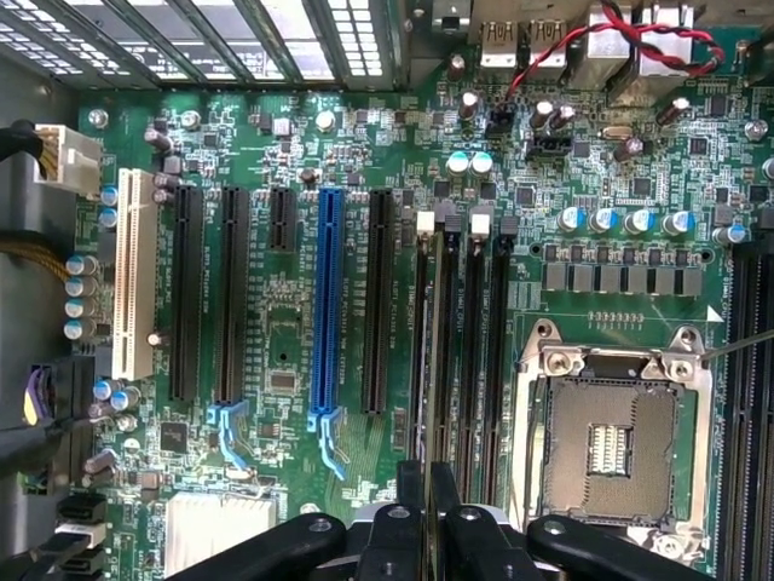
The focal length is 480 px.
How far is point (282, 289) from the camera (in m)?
0.20
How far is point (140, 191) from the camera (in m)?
0.19
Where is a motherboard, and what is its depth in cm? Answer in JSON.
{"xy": [342, 285], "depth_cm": 20.0}
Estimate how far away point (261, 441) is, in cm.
20.4
